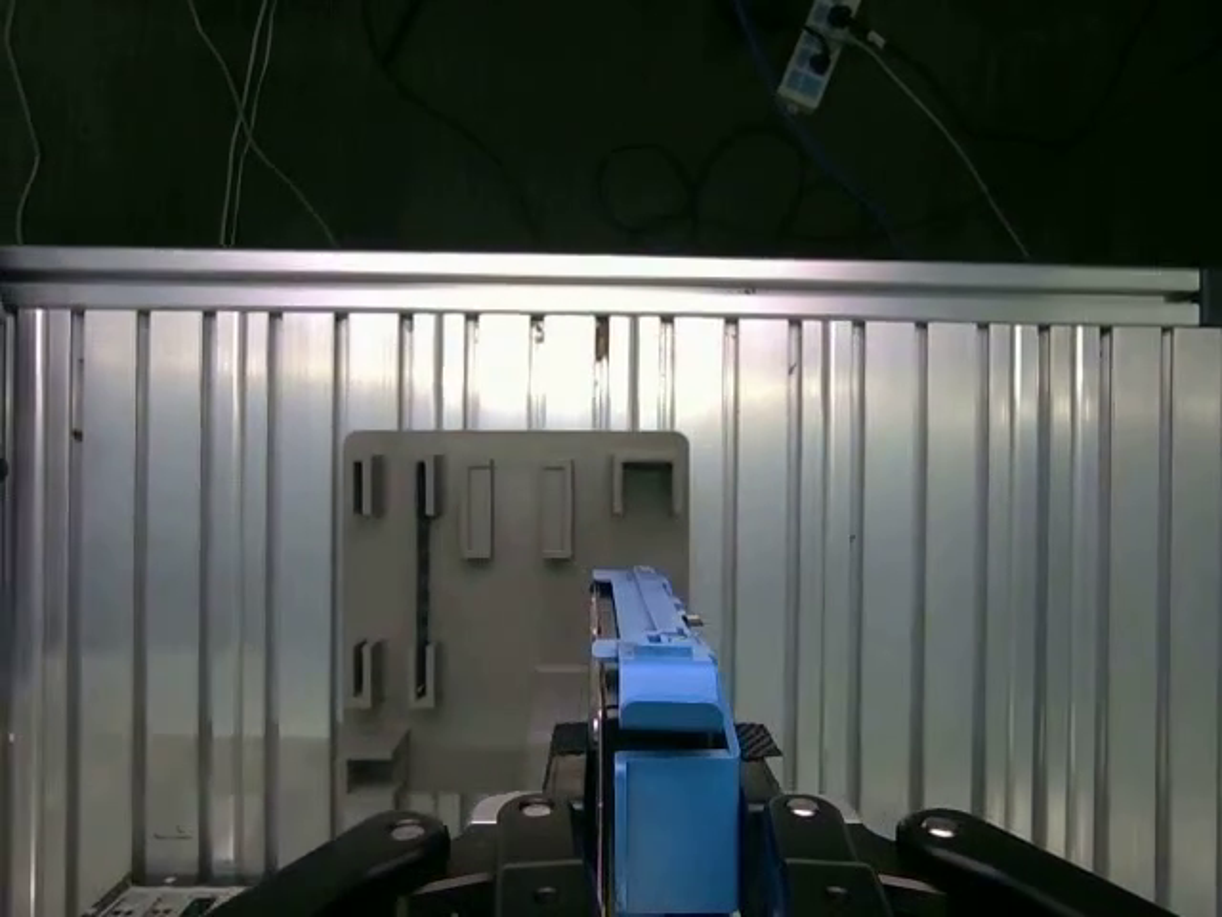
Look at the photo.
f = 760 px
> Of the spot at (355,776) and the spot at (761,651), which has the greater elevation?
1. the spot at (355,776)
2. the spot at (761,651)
1. the spot at (355,776)
